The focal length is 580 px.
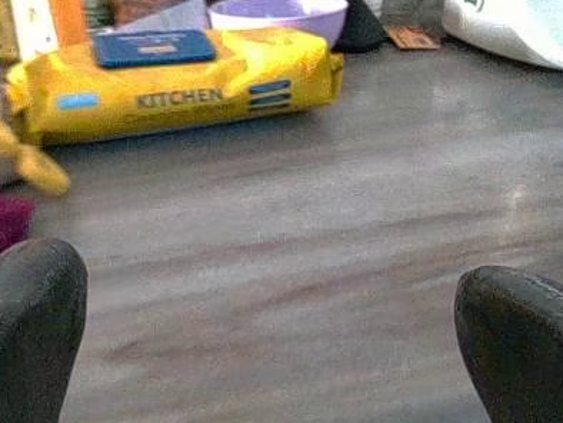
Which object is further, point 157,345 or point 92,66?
point 92,66

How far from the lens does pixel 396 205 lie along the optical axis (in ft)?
1.125

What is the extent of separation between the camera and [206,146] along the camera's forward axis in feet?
1.392

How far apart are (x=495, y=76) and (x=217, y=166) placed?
29.5 centimetres

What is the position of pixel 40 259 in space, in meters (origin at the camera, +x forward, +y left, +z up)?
(0.083, 0.036, -0.007)

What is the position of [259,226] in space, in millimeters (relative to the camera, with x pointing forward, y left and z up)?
(325, 13, -9)

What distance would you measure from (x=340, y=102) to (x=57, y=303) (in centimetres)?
43.8

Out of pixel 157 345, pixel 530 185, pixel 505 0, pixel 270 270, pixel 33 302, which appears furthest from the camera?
pixel 505 0

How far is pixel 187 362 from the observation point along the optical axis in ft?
0.760

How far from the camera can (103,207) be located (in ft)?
1.140

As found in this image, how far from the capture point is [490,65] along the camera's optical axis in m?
0.580

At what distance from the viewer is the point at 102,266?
29.2 cm

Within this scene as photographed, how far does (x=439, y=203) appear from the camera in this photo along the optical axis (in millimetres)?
342

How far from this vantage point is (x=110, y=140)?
43.6 cm

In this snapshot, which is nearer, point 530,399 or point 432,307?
point 530,399

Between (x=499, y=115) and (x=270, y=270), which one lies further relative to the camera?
(x=499, y=115)

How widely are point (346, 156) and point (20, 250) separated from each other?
33.2cm

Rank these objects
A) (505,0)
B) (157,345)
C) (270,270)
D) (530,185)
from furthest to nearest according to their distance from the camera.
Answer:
1. (505,0)
2. (530,185)
3. (270,270)
4. (157,345)

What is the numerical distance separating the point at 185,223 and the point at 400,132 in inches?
7.56

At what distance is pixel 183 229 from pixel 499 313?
9.85 inches

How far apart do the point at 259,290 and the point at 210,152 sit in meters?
0.166

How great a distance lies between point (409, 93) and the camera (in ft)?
1.682

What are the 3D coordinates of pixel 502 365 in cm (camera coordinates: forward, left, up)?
(8.8, -3.3, -2.3)
